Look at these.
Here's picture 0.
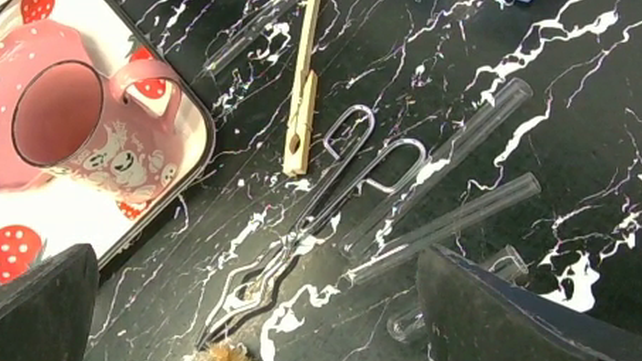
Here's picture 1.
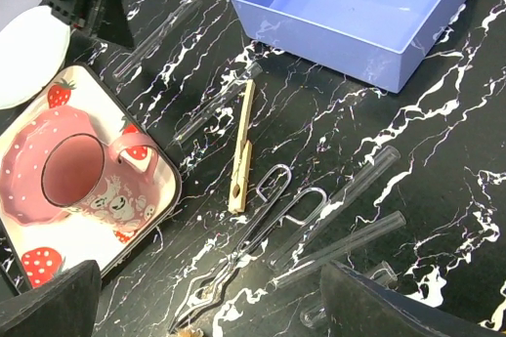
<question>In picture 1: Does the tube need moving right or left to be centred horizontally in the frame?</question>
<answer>left</answer>
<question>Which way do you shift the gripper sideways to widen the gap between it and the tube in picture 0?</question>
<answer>left</answer>
